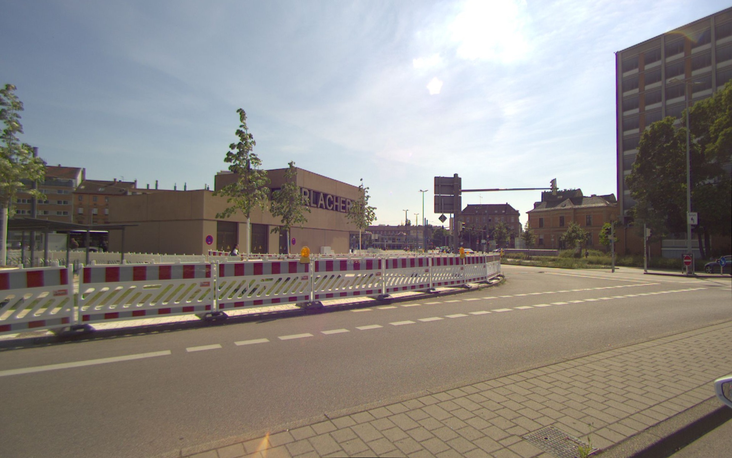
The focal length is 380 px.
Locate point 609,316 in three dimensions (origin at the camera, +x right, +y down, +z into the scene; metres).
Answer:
(4.69, 1.59, 7.32)

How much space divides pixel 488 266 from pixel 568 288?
154 inches

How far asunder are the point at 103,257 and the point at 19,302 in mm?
10848

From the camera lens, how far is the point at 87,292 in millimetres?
13077

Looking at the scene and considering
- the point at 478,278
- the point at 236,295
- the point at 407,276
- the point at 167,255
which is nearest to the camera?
the point at 236,295

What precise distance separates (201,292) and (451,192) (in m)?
18.0

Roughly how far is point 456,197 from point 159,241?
763 inches

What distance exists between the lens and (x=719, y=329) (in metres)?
5.73

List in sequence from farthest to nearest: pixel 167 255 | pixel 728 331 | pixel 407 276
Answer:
pixel 167 255 → pixel 407 276 → pixel 728 331

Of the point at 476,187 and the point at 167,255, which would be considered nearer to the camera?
the point at 167,255

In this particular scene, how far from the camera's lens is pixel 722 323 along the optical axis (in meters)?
6.13

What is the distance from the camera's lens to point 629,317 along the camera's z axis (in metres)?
7.08

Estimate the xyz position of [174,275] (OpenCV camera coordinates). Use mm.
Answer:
(-3633, 790, 7024)

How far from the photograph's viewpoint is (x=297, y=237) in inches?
1209

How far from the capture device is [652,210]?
44.8 meters

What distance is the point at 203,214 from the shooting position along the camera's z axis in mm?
22138

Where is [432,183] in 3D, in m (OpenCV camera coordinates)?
(4.30, -3.14, 25.24)

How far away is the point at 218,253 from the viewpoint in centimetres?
1918

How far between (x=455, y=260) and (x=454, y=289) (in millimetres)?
1114

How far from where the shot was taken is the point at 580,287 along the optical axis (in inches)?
492

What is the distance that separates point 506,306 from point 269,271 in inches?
214

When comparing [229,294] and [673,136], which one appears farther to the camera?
[673,136]

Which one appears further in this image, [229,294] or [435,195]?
[435,195]
